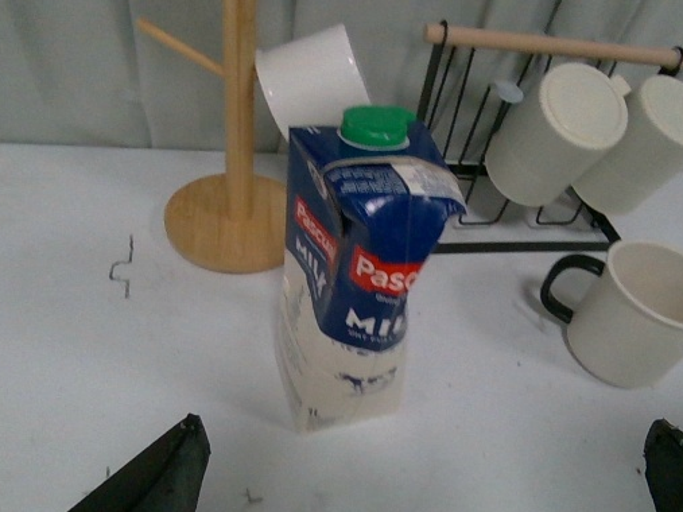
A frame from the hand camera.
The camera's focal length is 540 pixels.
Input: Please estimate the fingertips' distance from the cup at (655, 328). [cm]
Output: 32.2cm
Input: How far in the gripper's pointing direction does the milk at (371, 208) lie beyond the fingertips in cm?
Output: 12.3cm
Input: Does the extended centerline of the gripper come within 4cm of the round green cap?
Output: Yes
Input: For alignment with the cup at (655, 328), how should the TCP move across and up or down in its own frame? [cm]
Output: Right 18.8cm, down 12.3cm
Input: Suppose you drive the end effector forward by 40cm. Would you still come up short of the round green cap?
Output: No
